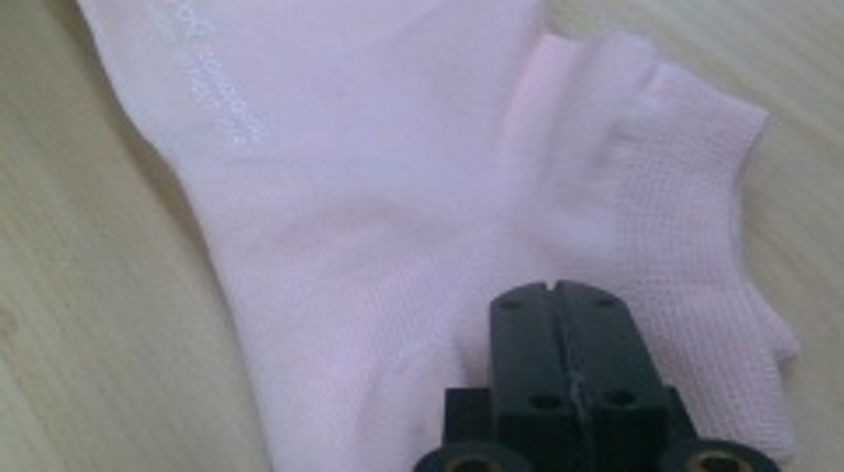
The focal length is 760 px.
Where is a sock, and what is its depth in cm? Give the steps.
Pixel: (432, 155)
Edges: (201, 221), (722, 98)
Apparent size = √((722 − 201)² + (221 − 98)²) = 535 px
Physical size ≈ 8.7 cm
Distance from the camera = focal length × physical size / apparent size = 760 × 8.7 / 535 = 12.4 cm
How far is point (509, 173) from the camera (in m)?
0.125
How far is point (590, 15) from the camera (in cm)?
16.9
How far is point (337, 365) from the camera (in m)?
0.096
